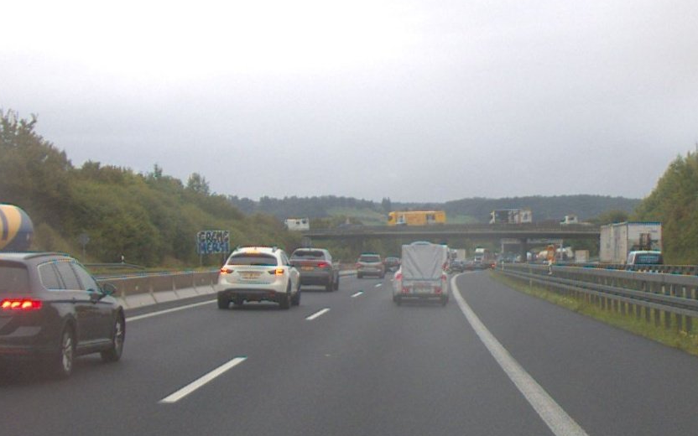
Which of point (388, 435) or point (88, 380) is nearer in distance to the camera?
point (388, 435)

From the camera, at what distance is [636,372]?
17979mm

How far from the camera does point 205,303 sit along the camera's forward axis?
40578 mm

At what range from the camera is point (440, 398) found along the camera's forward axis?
14742 millimetres

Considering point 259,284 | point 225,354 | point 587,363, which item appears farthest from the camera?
point 259,284

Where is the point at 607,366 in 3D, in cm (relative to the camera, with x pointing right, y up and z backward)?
(362, -200, -1877)

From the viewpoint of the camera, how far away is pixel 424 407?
13.7 m

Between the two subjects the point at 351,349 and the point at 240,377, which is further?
the point at 351,349

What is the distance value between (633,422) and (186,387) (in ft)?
18.3

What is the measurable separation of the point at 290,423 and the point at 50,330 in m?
4.25

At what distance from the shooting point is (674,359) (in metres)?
20.5

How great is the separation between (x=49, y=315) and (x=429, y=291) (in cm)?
2570

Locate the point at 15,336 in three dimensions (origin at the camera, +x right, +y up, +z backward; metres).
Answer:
(-3.62, -1.24, -15.07)

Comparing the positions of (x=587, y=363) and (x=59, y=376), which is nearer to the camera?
(x=59, y=376)

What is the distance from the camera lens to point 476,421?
12.6 meters

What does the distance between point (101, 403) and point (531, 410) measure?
14.3 feet

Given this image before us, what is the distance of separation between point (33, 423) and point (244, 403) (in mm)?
2723

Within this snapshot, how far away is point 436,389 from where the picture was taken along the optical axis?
15628 millimetres

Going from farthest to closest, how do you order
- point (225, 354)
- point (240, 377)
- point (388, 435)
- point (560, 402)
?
point (225, 354) → point (240, 377) → point (560, 402) → point (388, 435)

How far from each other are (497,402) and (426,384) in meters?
1.88

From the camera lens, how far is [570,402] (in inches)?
557

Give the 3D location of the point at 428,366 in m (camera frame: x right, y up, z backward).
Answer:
(1.11, -1.98, -18.81)

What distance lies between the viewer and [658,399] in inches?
575
